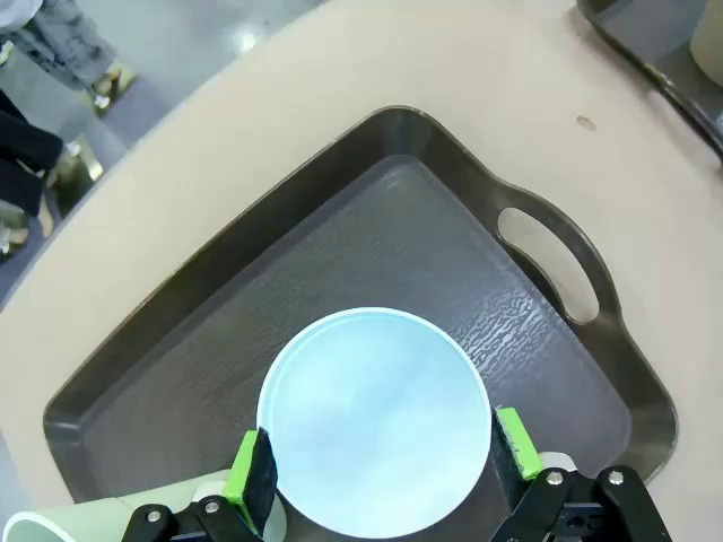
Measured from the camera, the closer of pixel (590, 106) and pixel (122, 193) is pixel (590, 106).
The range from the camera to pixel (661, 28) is 0.25 metres.
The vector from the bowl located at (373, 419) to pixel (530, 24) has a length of 0.32 metres.
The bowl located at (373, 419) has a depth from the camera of 0.18 metres.
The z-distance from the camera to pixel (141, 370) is 0.27 metres.
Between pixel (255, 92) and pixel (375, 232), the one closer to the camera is pixel (375, 232).
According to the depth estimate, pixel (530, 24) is 0.27 metres from the camera.
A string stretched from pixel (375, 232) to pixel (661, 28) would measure 0.33 metres.
